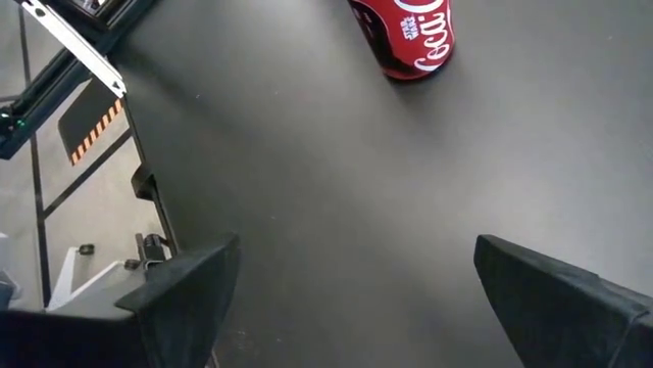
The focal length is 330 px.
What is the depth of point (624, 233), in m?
0.19
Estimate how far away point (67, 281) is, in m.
1.58
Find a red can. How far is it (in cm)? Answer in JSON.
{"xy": [406, 27], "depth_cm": 22.2}
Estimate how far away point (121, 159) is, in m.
1.83
